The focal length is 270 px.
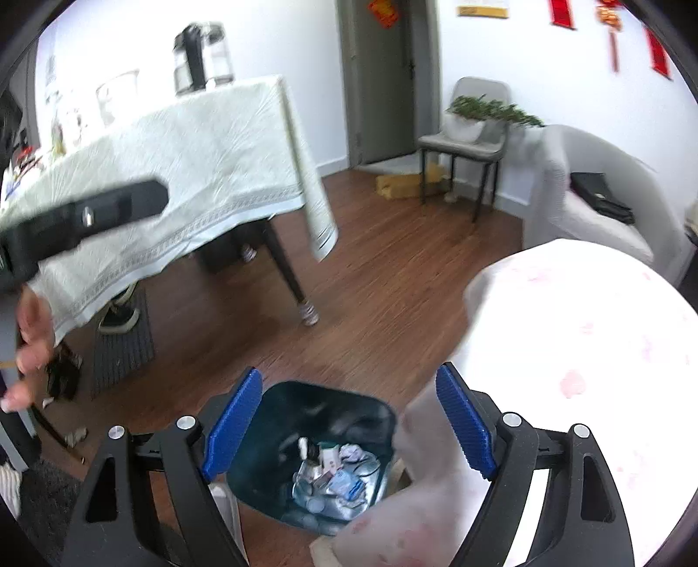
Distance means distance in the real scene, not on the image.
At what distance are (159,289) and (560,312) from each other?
4.745ft

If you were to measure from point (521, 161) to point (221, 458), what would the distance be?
173.5 centimetres

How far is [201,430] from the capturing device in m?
0.069

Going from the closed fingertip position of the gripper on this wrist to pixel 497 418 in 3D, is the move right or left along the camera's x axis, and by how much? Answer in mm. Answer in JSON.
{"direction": "right", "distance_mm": 48}

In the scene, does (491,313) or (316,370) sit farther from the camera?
(316,370)

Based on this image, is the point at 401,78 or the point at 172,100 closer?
the point at 172,100

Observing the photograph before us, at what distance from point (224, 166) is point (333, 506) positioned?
0.721 meters

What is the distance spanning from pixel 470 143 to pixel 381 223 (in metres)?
0.640

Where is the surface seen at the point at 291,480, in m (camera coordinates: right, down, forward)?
(-0.129, 0.426, 0.493)

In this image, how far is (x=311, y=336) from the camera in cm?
83.5

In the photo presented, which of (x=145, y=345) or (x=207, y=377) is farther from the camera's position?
(x=145, y=345)

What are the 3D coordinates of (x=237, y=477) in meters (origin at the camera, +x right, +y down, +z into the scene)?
(-0.167, 0.279, 0.311)

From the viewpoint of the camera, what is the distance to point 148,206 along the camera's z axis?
8.4 centimetres

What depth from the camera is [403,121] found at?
2.245 meters

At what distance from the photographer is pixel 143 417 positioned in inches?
24.03

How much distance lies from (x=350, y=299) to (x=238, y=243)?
0.588m

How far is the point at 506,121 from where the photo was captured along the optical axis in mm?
1004

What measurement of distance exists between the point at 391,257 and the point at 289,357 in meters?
0.604

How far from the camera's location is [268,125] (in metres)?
0.413

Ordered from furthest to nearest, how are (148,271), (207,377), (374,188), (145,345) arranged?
(374,188) > (145,345) > (207,377) > (148,271)

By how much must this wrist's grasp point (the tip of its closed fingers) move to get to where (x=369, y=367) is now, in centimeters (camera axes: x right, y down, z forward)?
(6.1, 17.1, 60.9)

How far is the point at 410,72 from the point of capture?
1.929 m

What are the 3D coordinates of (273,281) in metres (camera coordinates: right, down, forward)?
(-0.303, -0.052, 1.060)

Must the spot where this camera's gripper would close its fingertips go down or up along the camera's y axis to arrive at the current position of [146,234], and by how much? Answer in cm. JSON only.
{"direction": "up", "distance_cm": 13.8}

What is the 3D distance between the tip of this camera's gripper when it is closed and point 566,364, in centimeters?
15.0

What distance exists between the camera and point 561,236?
2.406 feet

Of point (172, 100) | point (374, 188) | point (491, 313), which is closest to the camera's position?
point (491, 313)
